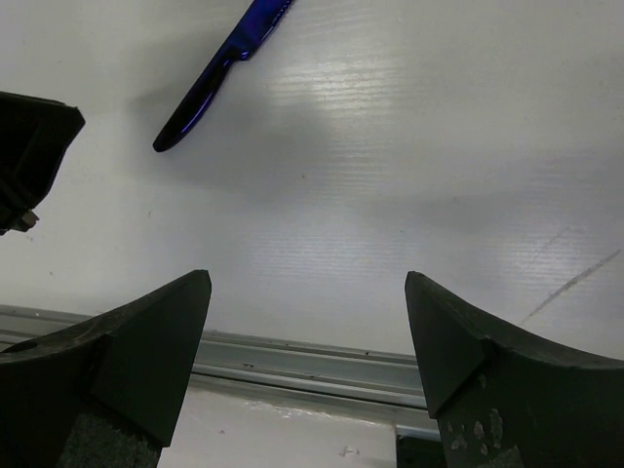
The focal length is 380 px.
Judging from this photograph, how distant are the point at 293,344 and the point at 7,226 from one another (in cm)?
20.9

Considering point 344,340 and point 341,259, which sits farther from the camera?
point 344,340

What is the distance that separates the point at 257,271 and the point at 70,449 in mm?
231

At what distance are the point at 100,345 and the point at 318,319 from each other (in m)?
0.23

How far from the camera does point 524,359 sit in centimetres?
6.6

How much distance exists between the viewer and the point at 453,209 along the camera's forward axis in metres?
0.24

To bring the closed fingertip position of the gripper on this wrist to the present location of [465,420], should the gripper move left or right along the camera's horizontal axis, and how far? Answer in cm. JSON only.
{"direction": "right", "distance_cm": 3.9}

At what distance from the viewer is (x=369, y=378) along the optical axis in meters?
0.31

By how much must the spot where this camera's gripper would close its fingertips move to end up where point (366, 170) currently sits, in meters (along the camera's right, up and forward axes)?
(0.035, 0.059, 0.099)

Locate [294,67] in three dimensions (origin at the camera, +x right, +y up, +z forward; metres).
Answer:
(-0.016, 0.104, 0.242)

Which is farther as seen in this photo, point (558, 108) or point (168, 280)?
point (168, 280)

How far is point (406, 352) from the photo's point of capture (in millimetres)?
284

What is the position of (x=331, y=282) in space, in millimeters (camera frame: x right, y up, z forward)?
(8, -38, 283)

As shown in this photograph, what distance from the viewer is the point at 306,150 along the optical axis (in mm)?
257

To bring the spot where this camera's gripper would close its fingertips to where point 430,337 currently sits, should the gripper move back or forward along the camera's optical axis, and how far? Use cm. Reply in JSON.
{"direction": "back", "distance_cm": 3.4}

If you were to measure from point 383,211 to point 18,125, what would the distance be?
0.703 ft

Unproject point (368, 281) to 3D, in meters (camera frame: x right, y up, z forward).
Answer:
(0.034, -0.036, 0.273)

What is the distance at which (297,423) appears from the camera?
335mm

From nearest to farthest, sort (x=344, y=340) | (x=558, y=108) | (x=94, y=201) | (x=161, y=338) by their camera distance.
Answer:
(x=161, y=338) < (x=558, y=108) < (x=344, y=340) < (x=94, y=201)

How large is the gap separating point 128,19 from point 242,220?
0.16 metres

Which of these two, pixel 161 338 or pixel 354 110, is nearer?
pixel 161 338

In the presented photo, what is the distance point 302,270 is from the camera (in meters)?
0.29

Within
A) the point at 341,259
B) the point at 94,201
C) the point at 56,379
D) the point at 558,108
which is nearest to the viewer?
the point at 56,379

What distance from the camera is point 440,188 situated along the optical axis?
236 millimetres

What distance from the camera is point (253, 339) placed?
329 mm

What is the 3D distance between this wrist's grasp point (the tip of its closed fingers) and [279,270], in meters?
0.15

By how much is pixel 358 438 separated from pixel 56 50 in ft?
1.30
